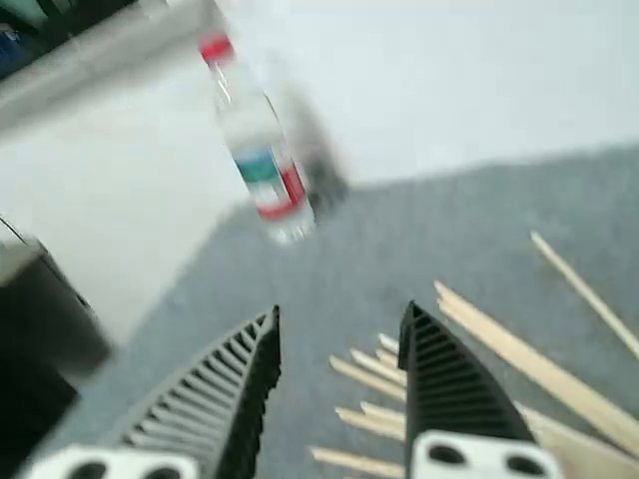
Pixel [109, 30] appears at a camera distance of 23 in.
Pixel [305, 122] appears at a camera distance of 22 in.
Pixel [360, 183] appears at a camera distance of 23 in.
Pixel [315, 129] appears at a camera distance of 22 in.
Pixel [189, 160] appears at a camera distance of 26 in.
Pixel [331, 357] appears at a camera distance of 15 in.
